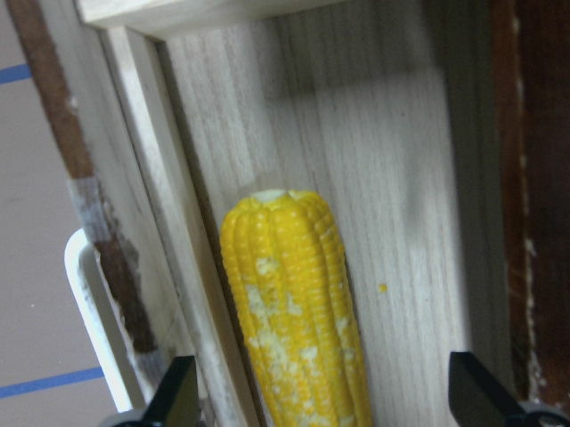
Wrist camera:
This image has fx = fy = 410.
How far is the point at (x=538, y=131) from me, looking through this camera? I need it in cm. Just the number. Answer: 11.0
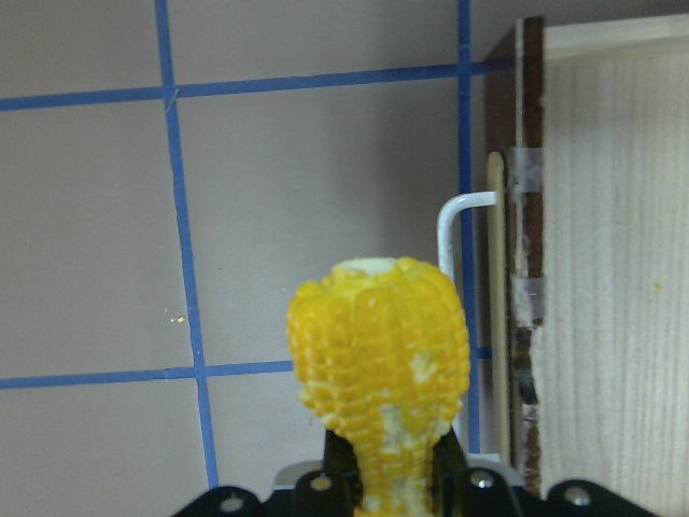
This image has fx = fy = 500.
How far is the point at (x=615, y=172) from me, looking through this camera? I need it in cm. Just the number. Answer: 30.5
